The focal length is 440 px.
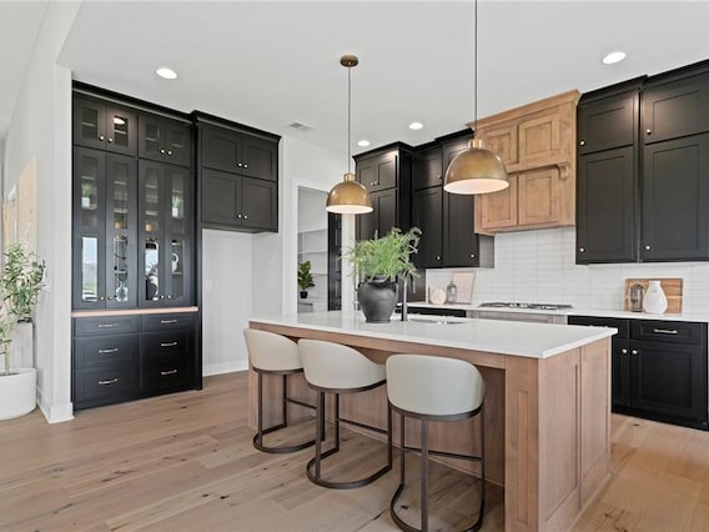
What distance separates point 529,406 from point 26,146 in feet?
17.8

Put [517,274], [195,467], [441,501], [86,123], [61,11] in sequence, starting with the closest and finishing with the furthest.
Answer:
1. [441,501]
2. [195,467]
3. [61,11]
4. [86,123]
5. [517,274]

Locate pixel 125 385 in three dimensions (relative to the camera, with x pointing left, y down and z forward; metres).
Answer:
(2.12, 1.11, 4.15)

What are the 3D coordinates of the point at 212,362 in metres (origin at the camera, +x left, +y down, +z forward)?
(1.71, 1.17, 5.39)

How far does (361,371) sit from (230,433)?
1490 mm

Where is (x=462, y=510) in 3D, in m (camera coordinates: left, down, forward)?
(-0.55, 1.24, 2.22)

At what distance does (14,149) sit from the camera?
562 cm

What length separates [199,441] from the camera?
3203 mm

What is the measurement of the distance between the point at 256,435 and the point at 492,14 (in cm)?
334

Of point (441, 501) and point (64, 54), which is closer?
point (441, 501)

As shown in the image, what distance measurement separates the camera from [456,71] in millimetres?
3577

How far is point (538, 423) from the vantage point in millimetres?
1829

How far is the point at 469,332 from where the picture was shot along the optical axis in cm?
234

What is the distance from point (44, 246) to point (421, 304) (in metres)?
3.83

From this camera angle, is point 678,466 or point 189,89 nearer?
point 678,466

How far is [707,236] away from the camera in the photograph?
340 cm

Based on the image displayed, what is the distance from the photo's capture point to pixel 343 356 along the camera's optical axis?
2.42 meters

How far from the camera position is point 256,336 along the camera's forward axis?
2.99 metres

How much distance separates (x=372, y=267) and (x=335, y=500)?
4.54 ft

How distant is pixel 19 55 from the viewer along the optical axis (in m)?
4.38

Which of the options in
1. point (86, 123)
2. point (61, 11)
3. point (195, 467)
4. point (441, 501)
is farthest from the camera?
point (86, 123)

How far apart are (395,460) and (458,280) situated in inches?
118

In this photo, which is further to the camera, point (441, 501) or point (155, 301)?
point (155, 301)
